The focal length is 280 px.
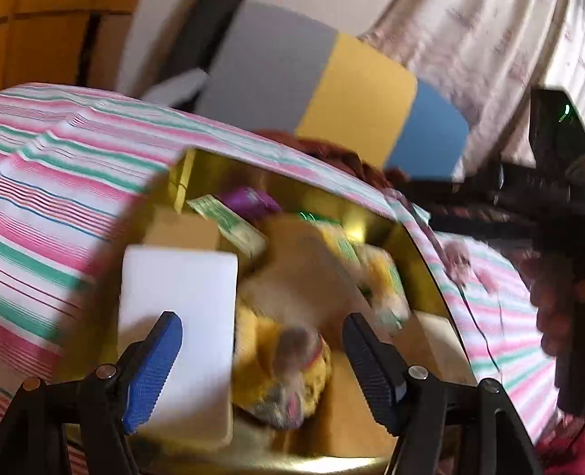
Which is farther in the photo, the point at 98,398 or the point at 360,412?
the point at 360,412

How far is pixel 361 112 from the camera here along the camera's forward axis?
0.947 m

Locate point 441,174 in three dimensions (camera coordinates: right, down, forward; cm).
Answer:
(69.1, -28.9, 112.9)

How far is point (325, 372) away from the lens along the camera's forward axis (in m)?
0.139

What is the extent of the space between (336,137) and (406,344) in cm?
91.6

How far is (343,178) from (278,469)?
450mm

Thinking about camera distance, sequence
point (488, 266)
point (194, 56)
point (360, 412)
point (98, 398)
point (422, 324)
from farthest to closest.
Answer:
point (194, 56), point (488, 266), point (422, 324), point (360, 412), point (98, 398)

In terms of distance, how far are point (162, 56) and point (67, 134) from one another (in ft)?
3.430

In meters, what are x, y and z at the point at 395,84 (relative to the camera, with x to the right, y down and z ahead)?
(0.420, -0.596, 0.920)

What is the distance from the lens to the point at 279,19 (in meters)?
0.774

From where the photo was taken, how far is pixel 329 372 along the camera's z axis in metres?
0.142

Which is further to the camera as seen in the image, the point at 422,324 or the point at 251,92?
the point at 251,92

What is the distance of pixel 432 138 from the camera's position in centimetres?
104.2

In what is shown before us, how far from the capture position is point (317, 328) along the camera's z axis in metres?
0.171

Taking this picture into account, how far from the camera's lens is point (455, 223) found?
20.9 cm

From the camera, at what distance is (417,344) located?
185 millimetres

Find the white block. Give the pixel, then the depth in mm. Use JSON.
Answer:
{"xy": [202, 332], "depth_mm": 113}

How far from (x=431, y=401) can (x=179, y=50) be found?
1170 mm
